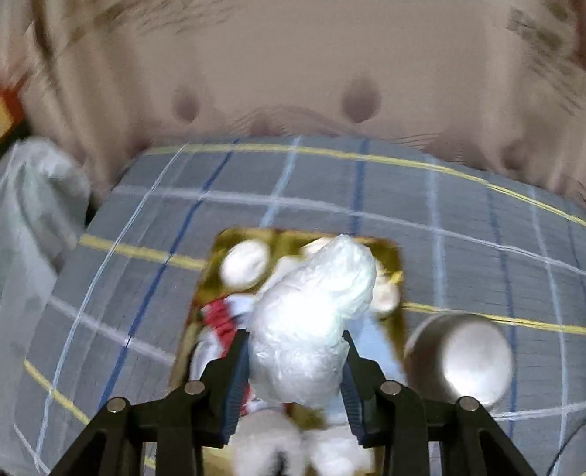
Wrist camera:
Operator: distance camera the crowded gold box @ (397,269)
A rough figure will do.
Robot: About 9 inches from the camera.
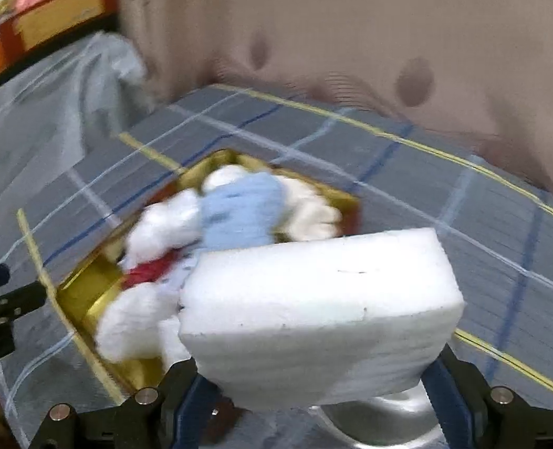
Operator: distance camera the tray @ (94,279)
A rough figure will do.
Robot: About 10 inches from the camera.
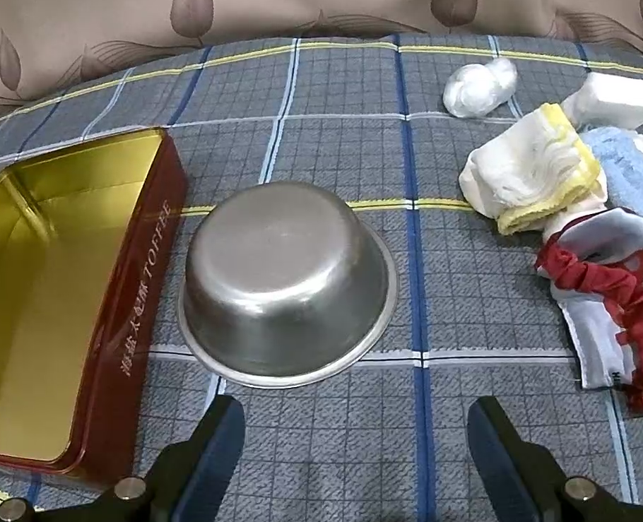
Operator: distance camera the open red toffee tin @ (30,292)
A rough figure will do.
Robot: About 11 inches from the camera.
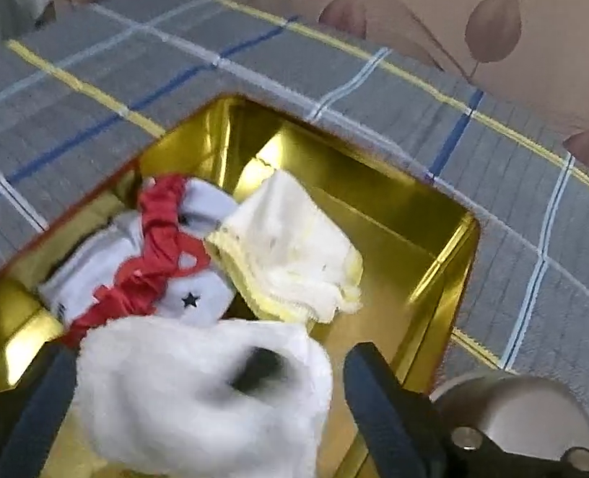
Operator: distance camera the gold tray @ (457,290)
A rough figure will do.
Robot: About 8 inches from the camera.
